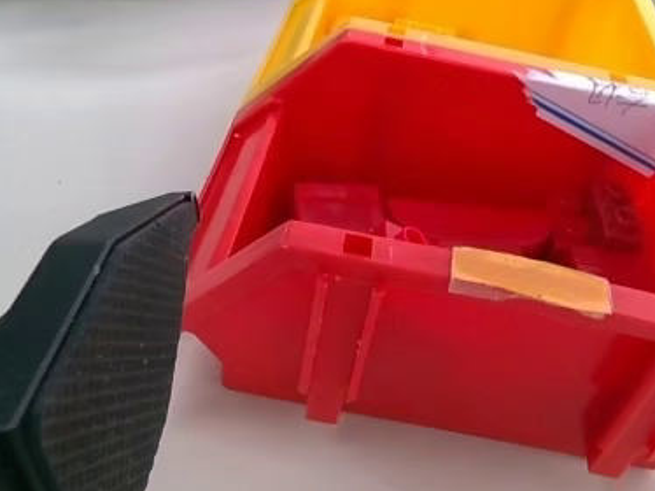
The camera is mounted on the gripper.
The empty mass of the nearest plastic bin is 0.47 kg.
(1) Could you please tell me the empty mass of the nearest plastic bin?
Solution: 0.47 kg
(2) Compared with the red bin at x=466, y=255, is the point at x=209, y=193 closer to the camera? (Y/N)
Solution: N
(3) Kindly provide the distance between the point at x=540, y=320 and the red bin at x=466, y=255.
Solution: About 1.0 inches
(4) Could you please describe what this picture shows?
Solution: A red plastic bin holding some red items sits in front of a yellow bin on a white surface, with a dark gripper finger at the left.
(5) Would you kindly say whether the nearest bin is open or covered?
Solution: The nearest bin is open at the top, with no lid on it.
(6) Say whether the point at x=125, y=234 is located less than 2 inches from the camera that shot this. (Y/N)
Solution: N
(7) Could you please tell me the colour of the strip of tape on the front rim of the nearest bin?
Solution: Yellowish orange
